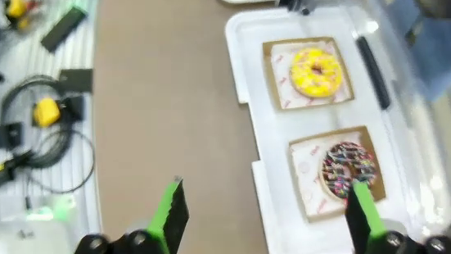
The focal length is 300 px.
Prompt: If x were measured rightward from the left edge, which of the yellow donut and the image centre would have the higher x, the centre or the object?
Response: The object

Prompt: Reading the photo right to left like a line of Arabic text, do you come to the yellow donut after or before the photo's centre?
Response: Before

